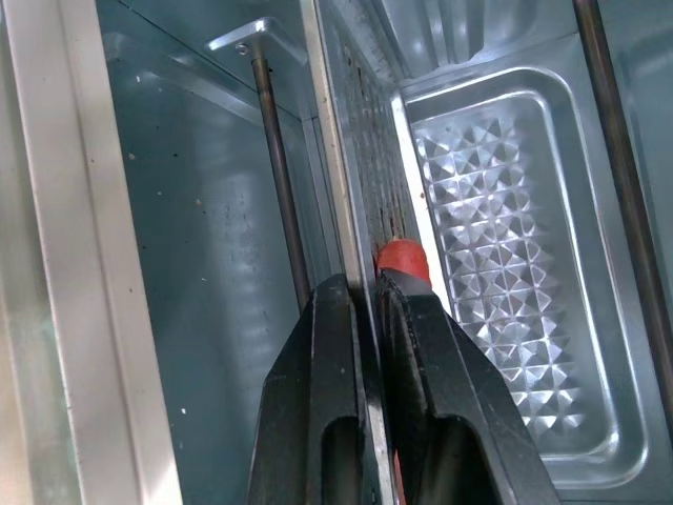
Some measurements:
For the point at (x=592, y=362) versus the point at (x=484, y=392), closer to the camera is the point at (x=484, y=392).
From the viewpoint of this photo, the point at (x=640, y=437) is 0.253 meters away.
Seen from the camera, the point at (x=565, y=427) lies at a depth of 0.270 meters.
